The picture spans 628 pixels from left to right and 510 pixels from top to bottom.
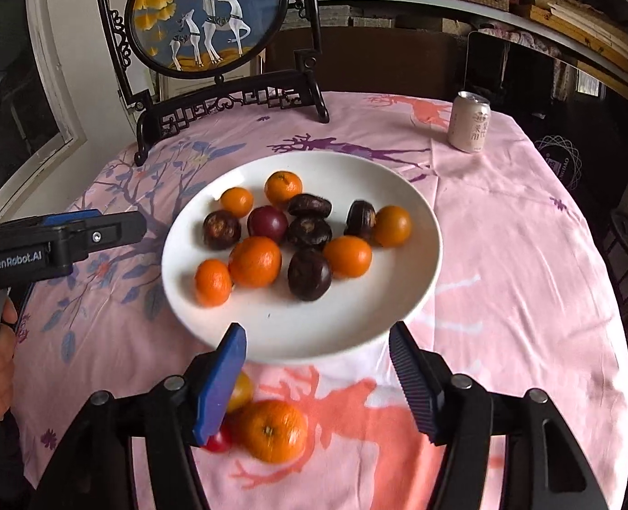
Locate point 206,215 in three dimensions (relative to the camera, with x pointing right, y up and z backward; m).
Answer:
(-0.118, 0.044, -0.292)

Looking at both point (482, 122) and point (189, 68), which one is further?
point (189, 68)

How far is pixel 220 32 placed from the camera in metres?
0.368

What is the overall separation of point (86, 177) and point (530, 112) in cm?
318.3

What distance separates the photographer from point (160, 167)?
426 mm

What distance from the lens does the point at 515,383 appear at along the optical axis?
6.26 inches

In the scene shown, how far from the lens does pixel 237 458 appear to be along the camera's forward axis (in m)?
0.152

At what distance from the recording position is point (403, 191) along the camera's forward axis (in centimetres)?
27.4

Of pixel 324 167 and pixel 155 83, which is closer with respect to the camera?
pixel 324 167

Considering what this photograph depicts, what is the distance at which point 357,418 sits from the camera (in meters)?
0.167

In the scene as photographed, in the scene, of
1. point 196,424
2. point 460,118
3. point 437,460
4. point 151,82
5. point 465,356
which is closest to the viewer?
point 196,424

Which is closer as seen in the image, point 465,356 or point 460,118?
point 465,356

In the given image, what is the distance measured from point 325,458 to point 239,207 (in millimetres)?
239

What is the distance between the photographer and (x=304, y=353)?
0.178m

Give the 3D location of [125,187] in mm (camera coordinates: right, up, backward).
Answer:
(-337, 120, -407)

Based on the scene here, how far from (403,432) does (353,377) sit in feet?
0.183

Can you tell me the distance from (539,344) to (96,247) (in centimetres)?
32.3

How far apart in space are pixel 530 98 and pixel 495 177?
2424 mm

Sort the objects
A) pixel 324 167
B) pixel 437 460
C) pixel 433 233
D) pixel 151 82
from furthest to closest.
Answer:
pixel 151 82 → pixel 324 167 → pixel 433 233 → pixel 437 460

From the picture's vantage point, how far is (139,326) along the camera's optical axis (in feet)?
0.742

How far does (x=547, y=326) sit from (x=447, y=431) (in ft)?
0.688

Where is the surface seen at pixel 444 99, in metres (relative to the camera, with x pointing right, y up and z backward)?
(0.518, 0.623, -0.908)

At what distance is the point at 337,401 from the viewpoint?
17.7 centimetres
